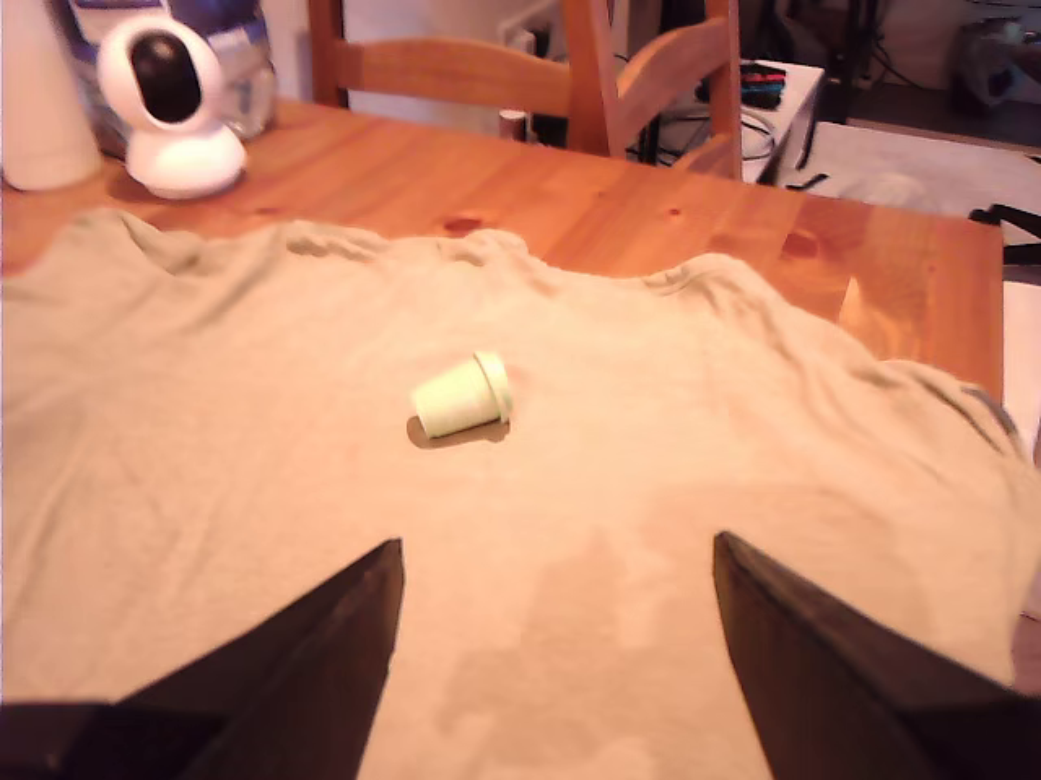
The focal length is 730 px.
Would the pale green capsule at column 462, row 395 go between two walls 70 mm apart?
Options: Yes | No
Yes
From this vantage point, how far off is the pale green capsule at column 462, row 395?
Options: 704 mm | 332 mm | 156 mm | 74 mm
332 mm
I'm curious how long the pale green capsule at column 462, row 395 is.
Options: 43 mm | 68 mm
43 mm
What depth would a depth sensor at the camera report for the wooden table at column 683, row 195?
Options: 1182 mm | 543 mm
543 mm
